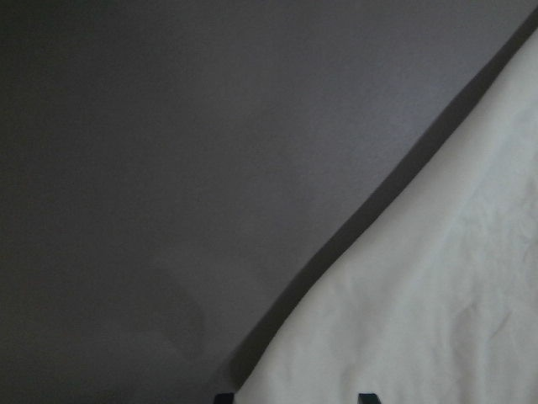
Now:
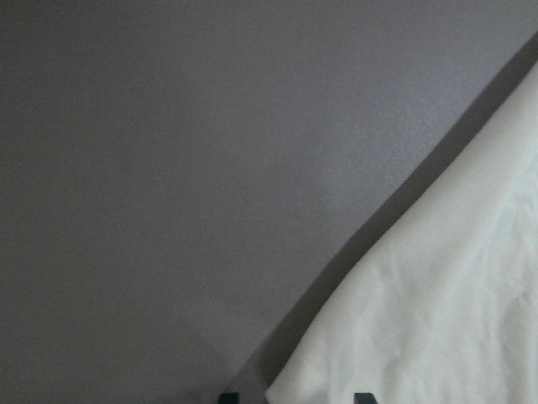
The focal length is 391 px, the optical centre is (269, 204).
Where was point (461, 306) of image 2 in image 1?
[411, 318]
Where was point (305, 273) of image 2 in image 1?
[269, 293]
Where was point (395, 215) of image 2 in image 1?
[351, 238]
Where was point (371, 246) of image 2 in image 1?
[330, 266]
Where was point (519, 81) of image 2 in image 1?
[469, 111]
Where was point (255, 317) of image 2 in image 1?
[225, 332]
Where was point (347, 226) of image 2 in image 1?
[307, 251]
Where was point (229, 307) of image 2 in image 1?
[203, 324]
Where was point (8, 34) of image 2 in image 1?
out of view
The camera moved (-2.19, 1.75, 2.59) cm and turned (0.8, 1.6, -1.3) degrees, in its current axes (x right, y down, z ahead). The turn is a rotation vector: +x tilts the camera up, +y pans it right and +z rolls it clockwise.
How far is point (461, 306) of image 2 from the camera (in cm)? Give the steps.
In image 1: (411, 318)
Lens distortion: small
Corrected for the turn = (411, 318) rotated by (-0.8, -1.6, 1.3) degrees = (397, 326)
Shift in x = 397 - 461 = -64 px
Pixels from centre = 397 - 269 = 128 px
Depth = (focal length · move right - pixels from centre · move ahead) / shift = (391 · (-2.19) - 128 · 2.59) / (-64) = (-856.29 - 331.52) / (-64) = -1187.81 / (-64) = 18.6 cm
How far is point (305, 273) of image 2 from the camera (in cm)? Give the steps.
In image 1: (269, 293)
Lens distortion: small
Corrected for the turn = (269, 293) rotated by (-0.8, -1.6, 1.3) degrees = (256, 299)
Shift in x = 256 - 305 = -49 px
Pixels from centre = 256 - 269 = -13 px
Depth = (focal length · move right - pixels from centre · move ahead) / shift = (391 · (-2.19) - (-13) · 2.59) / (-49) = (-856.29 - (-33.67)) / (-49) = -822.62 / (-49) = 16.8 cm
